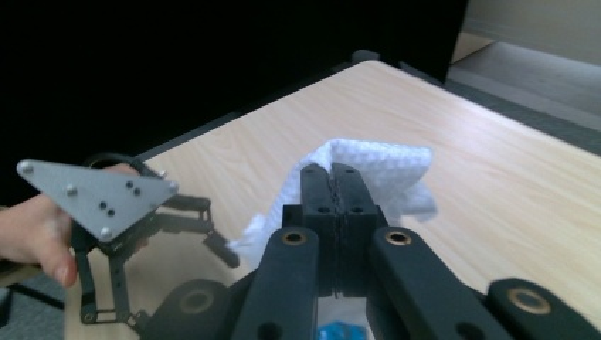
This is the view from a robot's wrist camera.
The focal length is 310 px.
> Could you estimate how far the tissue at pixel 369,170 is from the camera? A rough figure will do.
5 in.
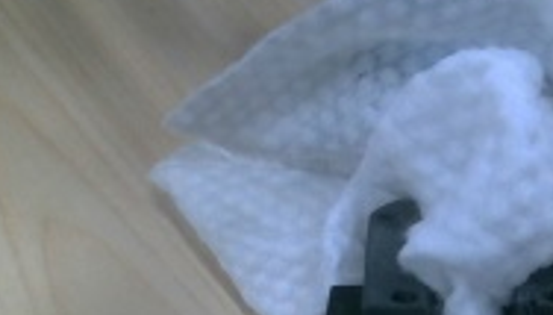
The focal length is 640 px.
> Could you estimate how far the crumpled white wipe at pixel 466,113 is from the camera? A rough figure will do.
3 in.
